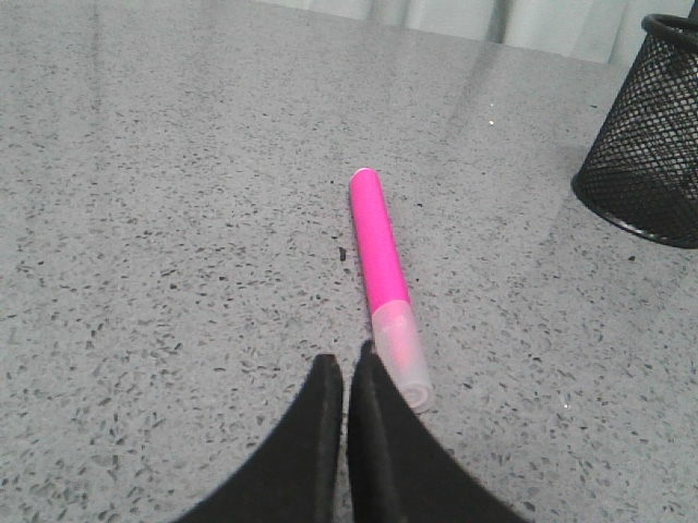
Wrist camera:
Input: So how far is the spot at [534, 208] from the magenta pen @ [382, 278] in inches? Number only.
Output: 5.0
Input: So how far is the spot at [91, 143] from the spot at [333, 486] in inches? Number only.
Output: 9.3
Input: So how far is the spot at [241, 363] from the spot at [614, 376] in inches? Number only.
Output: 5.3
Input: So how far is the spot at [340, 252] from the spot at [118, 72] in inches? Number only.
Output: 7.9
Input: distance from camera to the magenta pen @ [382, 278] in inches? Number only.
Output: 8.0
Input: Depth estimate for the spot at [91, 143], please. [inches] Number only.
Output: 10.1
